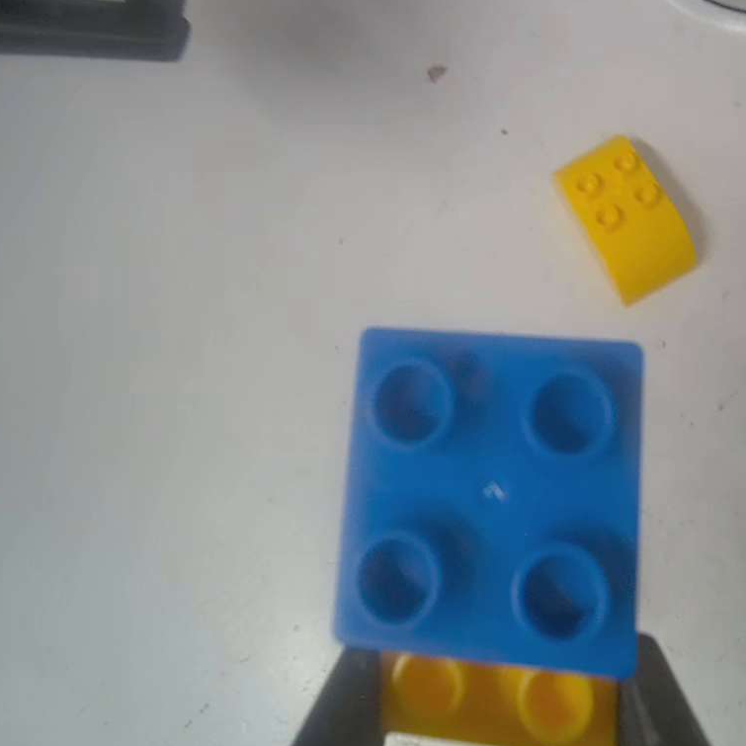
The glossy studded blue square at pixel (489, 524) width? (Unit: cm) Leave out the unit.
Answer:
3.0
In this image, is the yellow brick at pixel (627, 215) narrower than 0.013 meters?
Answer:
no
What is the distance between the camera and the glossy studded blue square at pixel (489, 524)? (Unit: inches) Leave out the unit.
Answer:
2.7
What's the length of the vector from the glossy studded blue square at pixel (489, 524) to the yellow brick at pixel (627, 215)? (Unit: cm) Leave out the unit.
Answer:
18.4
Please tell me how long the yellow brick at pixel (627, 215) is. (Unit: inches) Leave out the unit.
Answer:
2.0
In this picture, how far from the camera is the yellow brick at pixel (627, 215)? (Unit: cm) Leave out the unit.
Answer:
23.6
